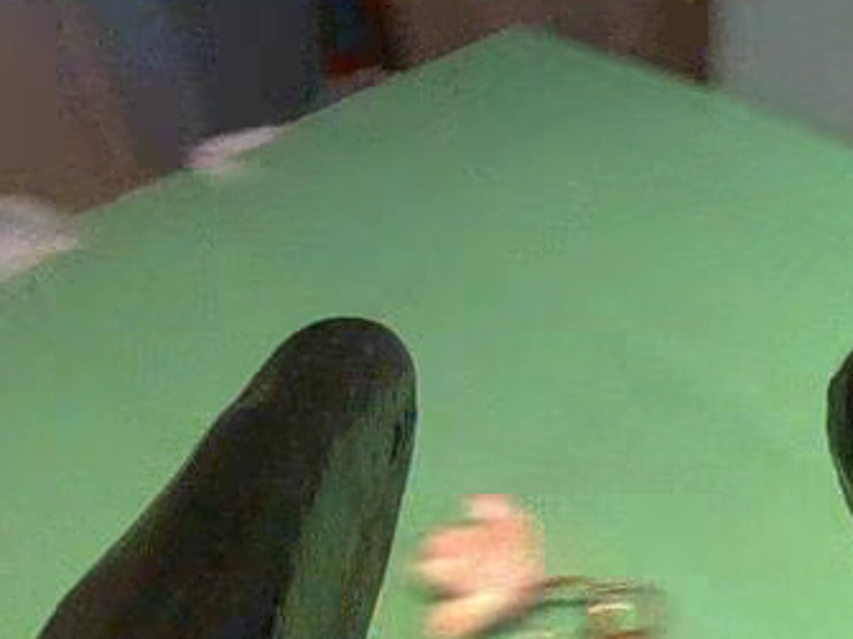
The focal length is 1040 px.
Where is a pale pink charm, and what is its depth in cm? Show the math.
Pixel: (479, 563)
Edges: (420, 579), (540, 559)
Apparent size = √((540 − 420)² + (579 − 559)²) = 122 px
Actual size ≈ 3.9 cm
Distance from the camera = focal length × actual size / apparent size = 1040 × 3.9 / 122 = 33.2 cm
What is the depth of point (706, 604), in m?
0.328
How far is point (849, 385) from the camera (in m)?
0.102
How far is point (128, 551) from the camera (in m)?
0.066
